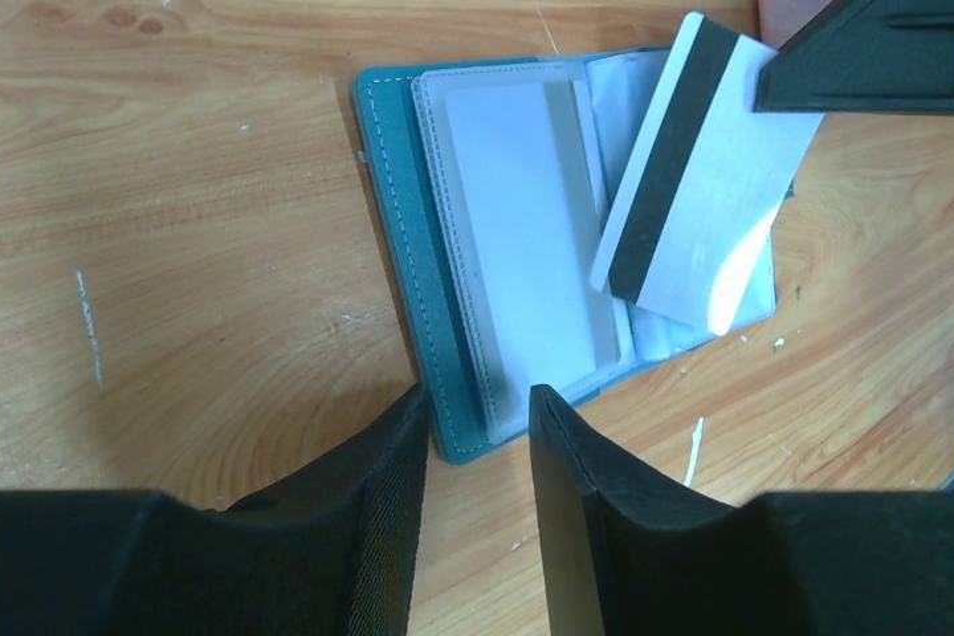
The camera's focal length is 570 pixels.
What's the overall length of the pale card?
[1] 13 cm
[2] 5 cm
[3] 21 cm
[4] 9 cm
[4]
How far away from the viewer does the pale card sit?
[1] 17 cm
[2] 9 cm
[1]
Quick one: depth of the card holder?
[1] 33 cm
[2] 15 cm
[2]
